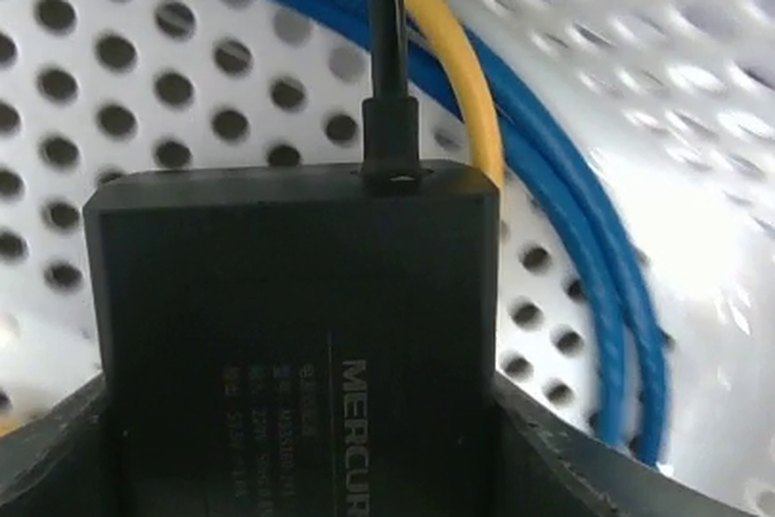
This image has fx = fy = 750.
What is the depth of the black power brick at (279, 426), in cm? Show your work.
True size ≈ 5.8 cm
Endpoints: (110, 426), (490, 426)
Size in the image = 490 − 110 = 380 px
Depth = focal length × true size / size in the image = 750 × 5.8 / 380 = 11.4 cm
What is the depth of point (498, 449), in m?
0.118
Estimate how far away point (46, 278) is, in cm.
14.5
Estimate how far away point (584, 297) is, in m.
0.157
